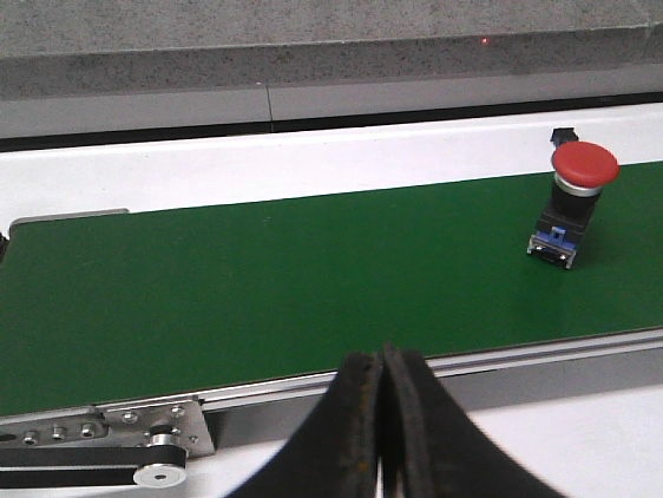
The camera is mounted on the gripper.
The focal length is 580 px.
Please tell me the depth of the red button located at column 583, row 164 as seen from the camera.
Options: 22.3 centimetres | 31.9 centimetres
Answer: 31.9 centimetres
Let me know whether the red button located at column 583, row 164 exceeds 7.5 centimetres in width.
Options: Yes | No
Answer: No
